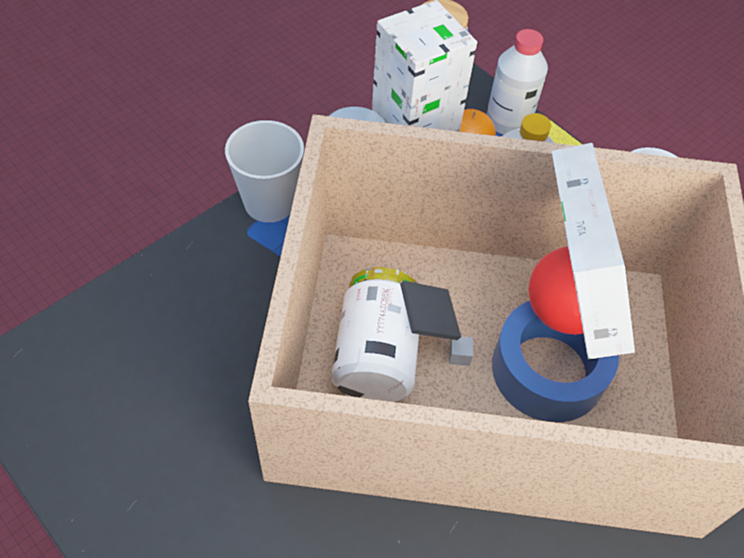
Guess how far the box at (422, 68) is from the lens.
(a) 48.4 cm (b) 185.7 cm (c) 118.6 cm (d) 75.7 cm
d
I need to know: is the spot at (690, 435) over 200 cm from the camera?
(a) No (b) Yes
a
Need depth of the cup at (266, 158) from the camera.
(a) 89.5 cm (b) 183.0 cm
a
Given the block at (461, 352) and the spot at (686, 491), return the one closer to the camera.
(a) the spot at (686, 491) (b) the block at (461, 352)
a
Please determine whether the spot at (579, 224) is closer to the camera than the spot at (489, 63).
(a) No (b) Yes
b
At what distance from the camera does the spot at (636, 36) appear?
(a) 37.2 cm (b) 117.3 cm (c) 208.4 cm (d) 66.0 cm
c
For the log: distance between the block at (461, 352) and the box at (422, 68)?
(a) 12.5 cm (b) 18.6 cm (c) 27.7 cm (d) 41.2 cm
c
